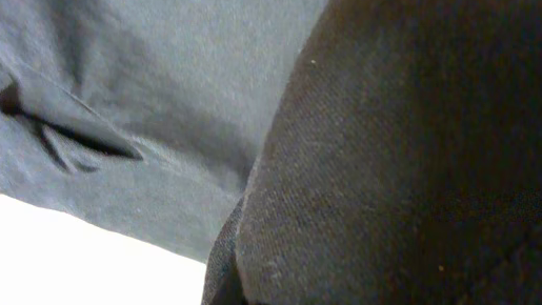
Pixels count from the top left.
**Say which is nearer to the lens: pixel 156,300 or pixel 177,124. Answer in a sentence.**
In this photo, of pixel 156,300 and pixel 177,124, the one closer to the camera is pixel 177,124.

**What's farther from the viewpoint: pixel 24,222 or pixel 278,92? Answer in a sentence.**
Of pixel 24,222 and pixel 278,92, the one with the larger depth is pixel 24,222.

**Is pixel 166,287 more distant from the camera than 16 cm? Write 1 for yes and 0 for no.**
1

